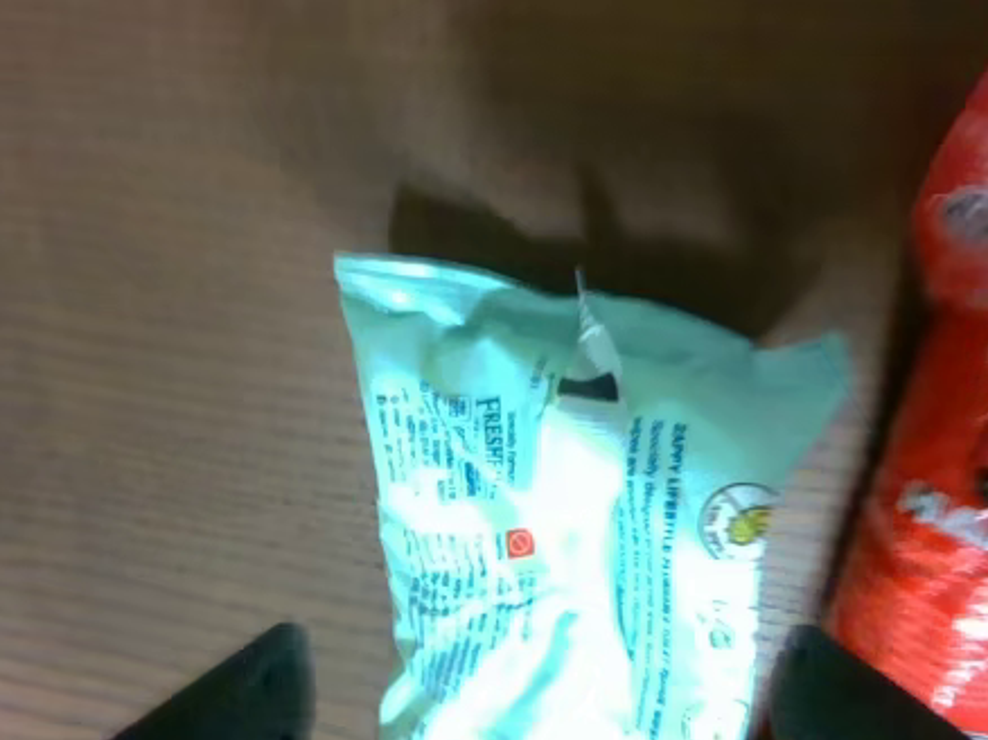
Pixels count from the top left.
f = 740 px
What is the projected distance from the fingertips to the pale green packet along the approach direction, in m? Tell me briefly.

The pale green packet is 0.024 metres ahead.

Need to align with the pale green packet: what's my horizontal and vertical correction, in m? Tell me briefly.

The move is 0.009 metres to the right and 0.022 metres up.

